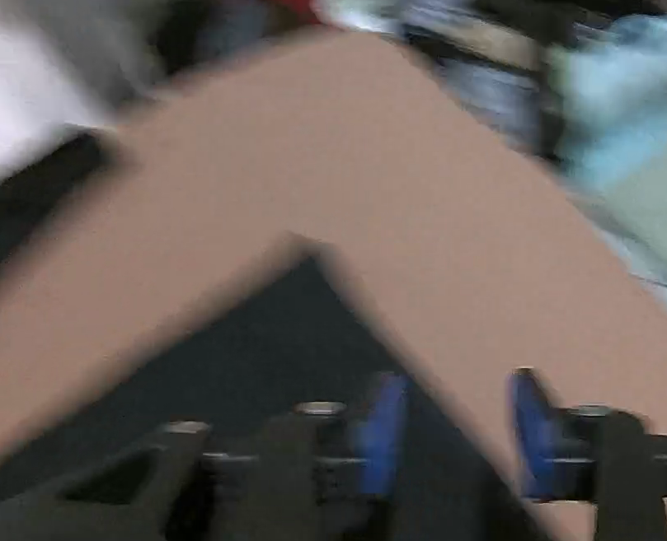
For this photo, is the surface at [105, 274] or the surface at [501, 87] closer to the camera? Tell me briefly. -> That's the surface at [105, 274].
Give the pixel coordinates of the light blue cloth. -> [659, 54]
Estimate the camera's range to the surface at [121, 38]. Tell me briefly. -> About 88.2 cm from the camera.
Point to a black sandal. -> I'd need a view that shows the black sandal, and this one doesn't.
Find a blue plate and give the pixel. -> This image doesn't seem to have a blue plate in it.
